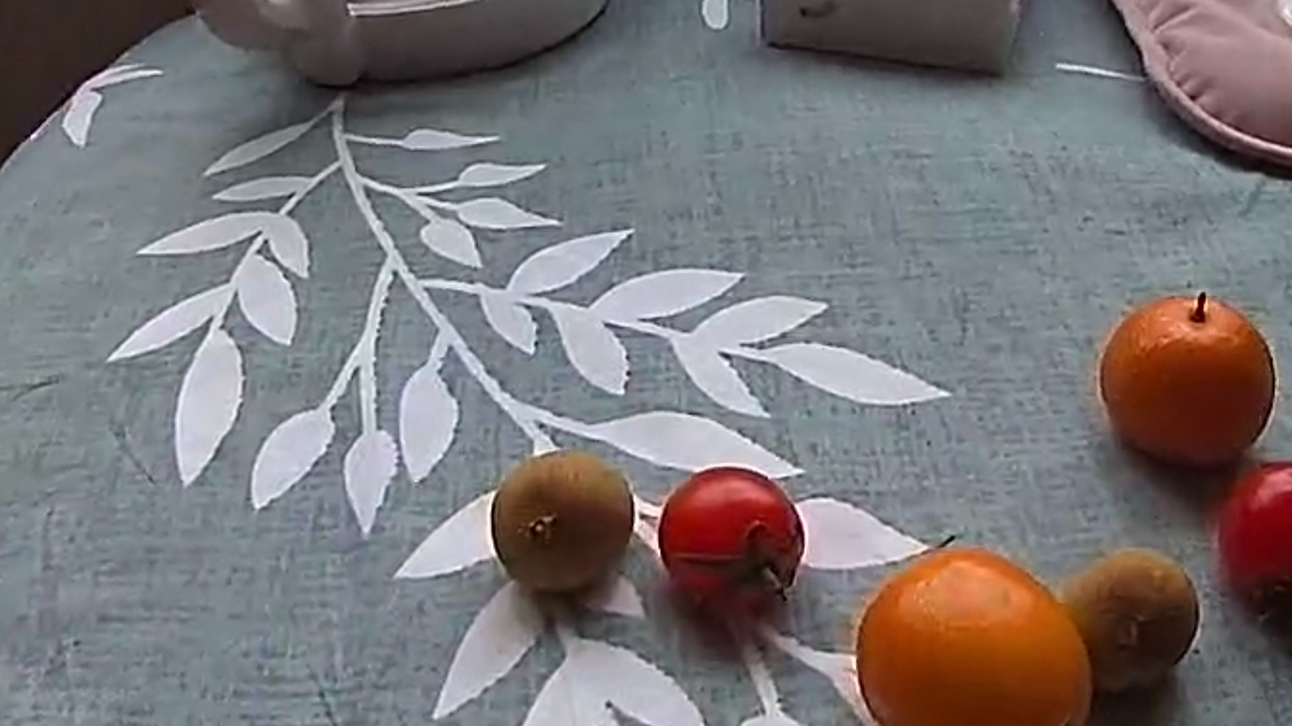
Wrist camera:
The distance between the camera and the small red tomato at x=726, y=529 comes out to 21 centimetres.
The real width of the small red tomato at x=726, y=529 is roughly 3 centimetres.
